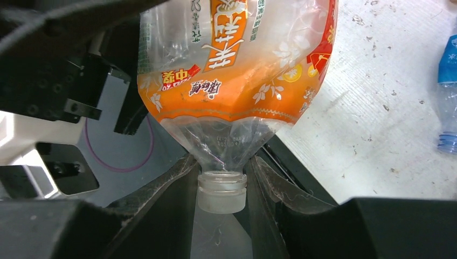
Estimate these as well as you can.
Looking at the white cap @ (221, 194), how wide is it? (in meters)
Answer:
about 0.026 meters
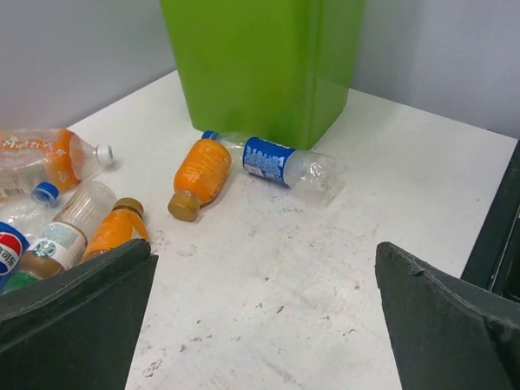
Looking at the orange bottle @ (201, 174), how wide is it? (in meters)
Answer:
about 0.062 meters
